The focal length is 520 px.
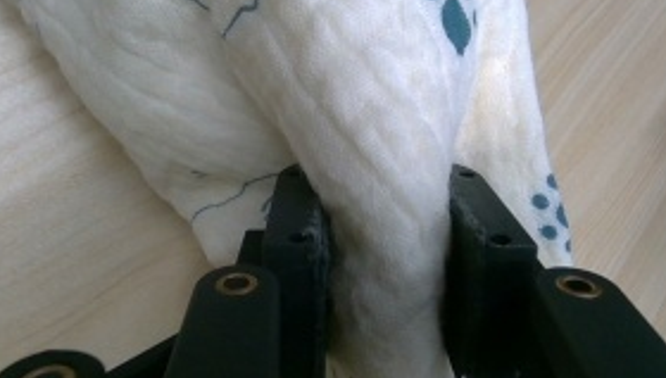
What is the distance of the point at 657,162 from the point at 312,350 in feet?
0.780

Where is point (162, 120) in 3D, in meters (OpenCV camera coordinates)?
(-0.032, -0.013, 0.095)

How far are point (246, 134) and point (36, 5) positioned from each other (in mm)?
48

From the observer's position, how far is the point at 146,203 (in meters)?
0.133

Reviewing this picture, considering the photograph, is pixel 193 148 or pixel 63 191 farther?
pixel 63 191

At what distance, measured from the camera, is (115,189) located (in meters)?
0.130

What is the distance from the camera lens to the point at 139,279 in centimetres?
12.9

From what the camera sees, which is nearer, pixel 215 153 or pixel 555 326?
pixel 555 326

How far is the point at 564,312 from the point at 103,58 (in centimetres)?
8.8

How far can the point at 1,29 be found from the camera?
12.4cm

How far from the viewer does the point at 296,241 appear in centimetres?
7.6

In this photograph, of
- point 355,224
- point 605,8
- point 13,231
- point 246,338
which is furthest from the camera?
point 605,8

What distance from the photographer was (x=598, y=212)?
0.221 meters

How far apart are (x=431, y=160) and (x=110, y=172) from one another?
0.088m

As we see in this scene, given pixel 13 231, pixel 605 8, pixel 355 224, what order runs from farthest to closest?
pixel 605 8, pixel 13 231, pixel 355 224

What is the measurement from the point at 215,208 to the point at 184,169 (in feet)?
0.034

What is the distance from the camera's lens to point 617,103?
0.800 feet

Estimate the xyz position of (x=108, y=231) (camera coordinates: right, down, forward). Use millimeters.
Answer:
(-56, 11, 128)

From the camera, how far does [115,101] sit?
0.096m

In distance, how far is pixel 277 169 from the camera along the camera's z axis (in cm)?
10.0

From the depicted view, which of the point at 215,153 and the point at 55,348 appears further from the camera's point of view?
the point at 55,348

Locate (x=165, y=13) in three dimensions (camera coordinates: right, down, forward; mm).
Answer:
(-30, -31, 90)

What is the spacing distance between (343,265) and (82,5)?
0.225ft
